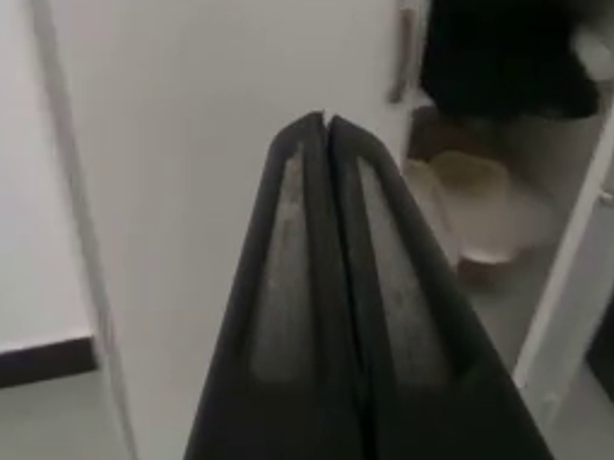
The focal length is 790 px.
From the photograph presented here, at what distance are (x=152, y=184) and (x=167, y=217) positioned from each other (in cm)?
4.0

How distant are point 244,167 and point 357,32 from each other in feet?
0.455

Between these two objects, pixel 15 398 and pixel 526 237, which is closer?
pixel 526 237

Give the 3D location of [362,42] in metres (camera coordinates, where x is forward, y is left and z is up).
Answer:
(0.581, -0.040, 0.139)

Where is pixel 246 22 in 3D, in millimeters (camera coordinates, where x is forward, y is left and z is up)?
(539, 42, 144)

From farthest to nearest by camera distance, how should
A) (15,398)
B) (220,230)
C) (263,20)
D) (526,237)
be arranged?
(15,398) > (526,237) > (220,230) > (263,20)

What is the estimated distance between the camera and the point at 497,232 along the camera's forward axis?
949 millimetres

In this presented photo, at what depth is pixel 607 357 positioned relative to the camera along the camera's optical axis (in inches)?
48.89

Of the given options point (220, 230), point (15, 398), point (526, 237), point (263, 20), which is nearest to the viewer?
point (263, 20)

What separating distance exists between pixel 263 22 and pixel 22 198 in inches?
21.81

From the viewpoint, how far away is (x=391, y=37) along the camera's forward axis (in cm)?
58.7

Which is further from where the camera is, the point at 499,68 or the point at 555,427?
the point at 555,427

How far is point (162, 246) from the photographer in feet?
2.163

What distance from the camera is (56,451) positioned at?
1.141m

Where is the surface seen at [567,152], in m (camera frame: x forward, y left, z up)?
(0.944, -0.303, 0.092)

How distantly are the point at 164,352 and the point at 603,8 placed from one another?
0.567 m

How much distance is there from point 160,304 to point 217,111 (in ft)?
0.690

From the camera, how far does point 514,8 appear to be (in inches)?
32.27

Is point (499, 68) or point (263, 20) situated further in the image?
point (499, 68)

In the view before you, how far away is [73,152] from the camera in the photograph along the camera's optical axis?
558 mm

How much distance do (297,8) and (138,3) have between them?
0.111 metres

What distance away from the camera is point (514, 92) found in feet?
2.442

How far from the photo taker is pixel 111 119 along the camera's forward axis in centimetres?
55.4
